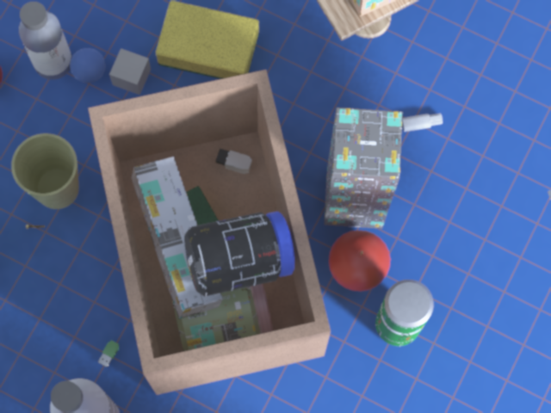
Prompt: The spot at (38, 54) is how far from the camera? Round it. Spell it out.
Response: one hundred fifty-six centimetres

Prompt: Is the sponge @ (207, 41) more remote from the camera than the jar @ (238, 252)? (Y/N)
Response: Y

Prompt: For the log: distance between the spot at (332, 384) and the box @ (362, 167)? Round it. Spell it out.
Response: twenty-nine centimetres

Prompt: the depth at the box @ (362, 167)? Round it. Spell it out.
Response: one hundred thirty-nine centimetres

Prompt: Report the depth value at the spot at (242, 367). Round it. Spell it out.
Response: one hundred forty-nine centimetres

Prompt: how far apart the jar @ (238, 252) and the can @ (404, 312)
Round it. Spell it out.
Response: twenty centimetres

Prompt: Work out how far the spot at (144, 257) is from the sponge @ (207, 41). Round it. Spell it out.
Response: twenty-seven centimetres

